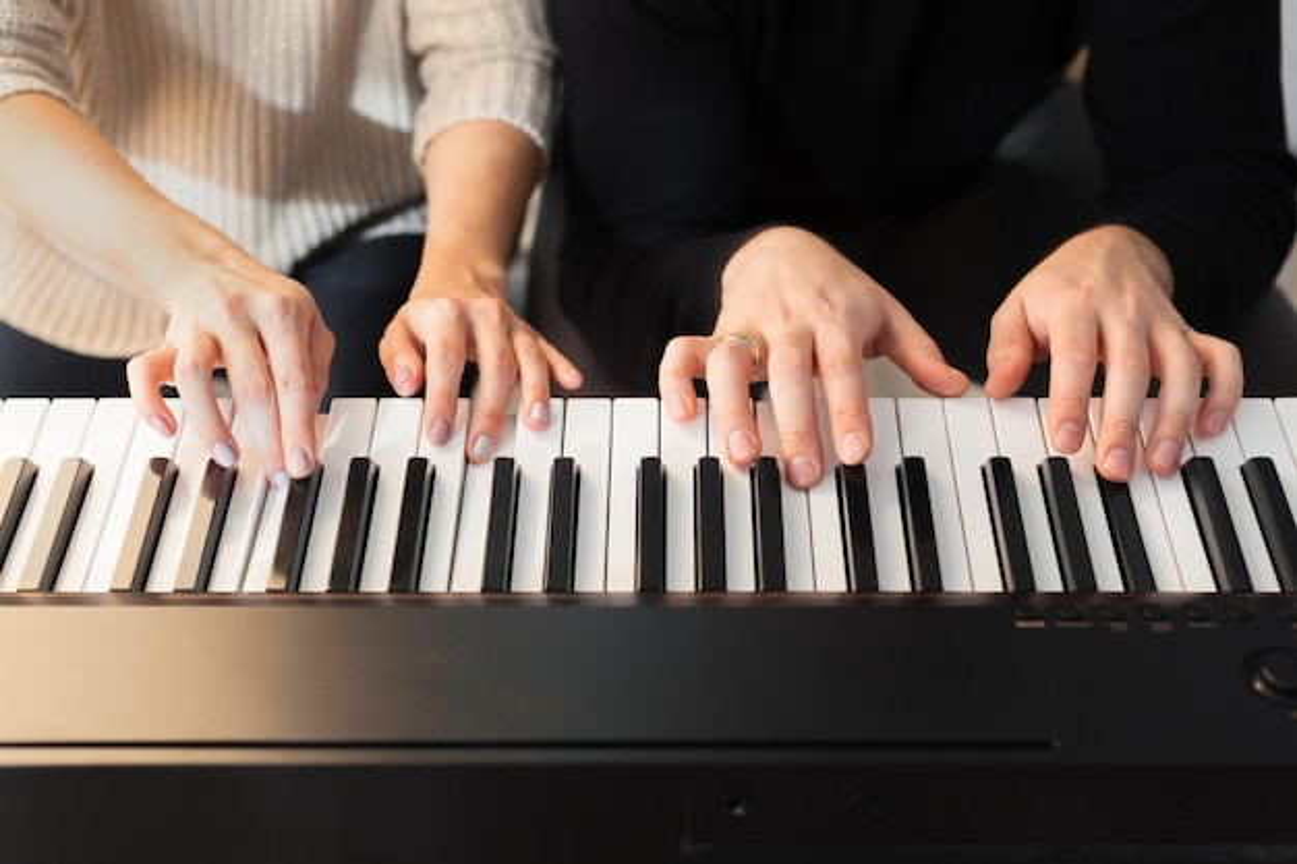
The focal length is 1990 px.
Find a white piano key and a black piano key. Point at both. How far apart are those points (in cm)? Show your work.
White piano key: at (827, 514), depth ≈ 93.2 cm
Black piano key: at (1215, 525), depth ≈ 92.2 cm
Offset across the image ≈ 17.8 cm
Depth offset = 93.2 − 92.2 = 1.0 cm
Straight-line distance = √(offset across the image² + depth offset²) = √(17.8² + 1.0²) = 17.8 cm
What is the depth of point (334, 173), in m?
1.325
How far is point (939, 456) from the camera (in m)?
0.957
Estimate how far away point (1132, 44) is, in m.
1.217
